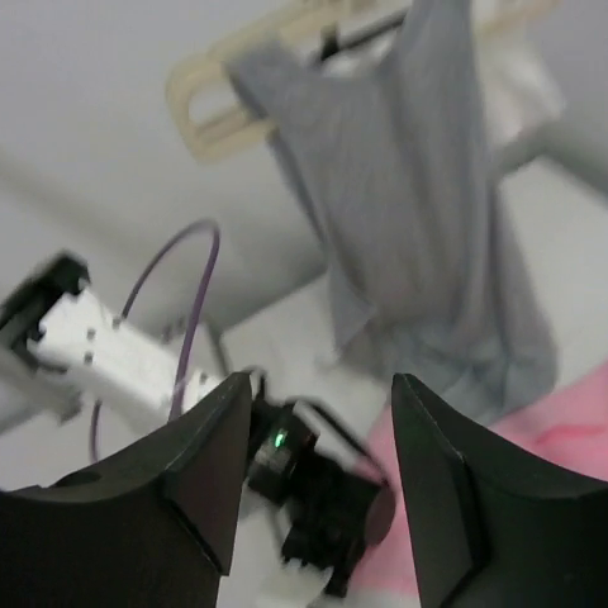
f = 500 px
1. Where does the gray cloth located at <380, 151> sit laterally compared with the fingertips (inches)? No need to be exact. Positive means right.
+2
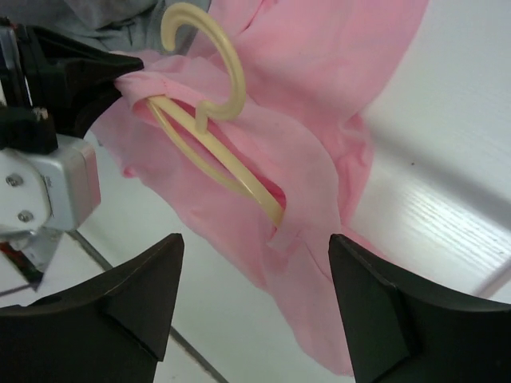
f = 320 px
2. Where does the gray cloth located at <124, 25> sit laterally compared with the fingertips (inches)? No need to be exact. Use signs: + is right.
-7
